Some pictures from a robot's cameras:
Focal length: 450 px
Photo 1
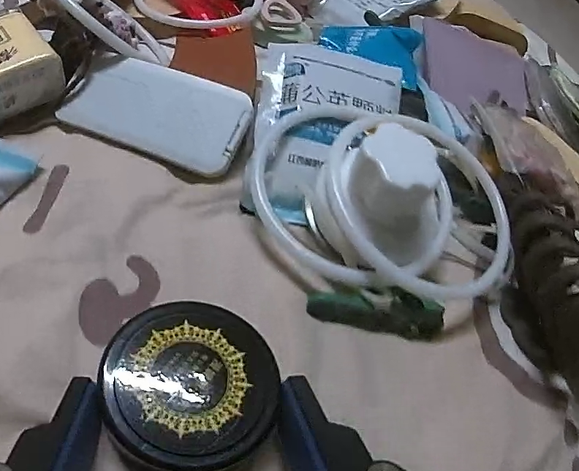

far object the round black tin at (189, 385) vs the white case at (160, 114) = The white case
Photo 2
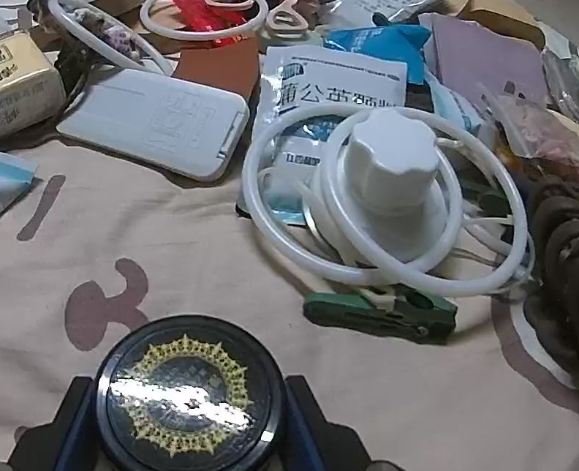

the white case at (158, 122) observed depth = 16 cm
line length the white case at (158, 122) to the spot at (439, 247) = 11 cm
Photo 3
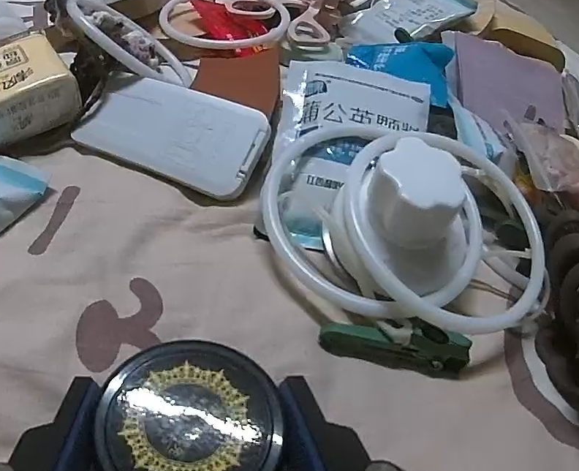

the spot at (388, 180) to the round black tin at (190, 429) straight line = 8 cm
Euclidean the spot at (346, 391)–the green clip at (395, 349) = 2 cm
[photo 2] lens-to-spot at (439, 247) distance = 14 cm
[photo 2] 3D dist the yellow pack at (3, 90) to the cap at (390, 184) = 14 cm
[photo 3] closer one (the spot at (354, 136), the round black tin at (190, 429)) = The round black tin at (190, 429)
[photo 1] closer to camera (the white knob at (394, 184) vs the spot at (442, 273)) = The white knob at (394, 184)
